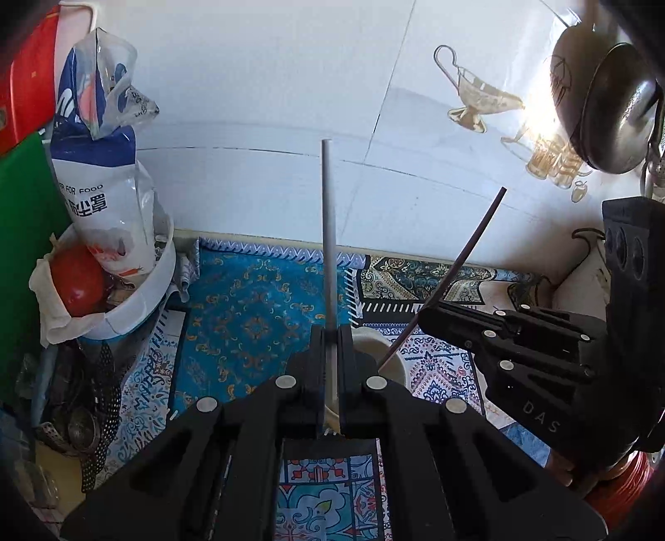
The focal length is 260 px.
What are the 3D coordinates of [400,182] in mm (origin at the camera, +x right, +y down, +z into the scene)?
(81, -102, 288)

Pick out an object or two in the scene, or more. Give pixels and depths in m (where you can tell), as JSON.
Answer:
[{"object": "cream cup", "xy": [376, 347], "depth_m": 0.238}, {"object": "white chopstick", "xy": [328, 233]}, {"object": "metal pan", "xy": [615, 112]}, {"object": "white tub", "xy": [137, 299], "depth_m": 0.186}, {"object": "dark chopstick", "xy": [461, 258]}]

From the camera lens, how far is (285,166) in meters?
0.27

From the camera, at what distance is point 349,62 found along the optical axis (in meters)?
0.18

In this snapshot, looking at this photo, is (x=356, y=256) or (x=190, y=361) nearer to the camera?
(x=190, y=361)

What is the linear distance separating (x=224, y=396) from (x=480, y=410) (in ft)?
1.11

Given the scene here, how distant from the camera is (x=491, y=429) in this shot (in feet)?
0.17

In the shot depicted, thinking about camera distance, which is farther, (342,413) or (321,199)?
(321,199)

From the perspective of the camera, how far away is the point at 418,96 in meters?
0.20

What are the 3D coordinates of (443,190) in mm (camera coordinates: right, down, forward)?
(142, -99, 295)

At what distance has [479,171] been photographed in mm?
270

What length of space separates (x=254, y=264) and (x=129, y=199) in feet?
0.71

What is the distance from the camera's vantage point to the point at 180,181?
263 mm

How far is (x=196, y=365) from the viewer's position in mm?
253

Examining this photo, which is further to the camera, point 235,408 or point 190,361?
point 190,361

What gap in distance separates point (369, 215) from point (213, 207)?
20.3 centimetres

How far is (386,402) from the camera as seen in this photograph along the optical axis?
0.07 m

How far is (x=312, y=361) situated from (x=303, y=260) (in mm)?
268
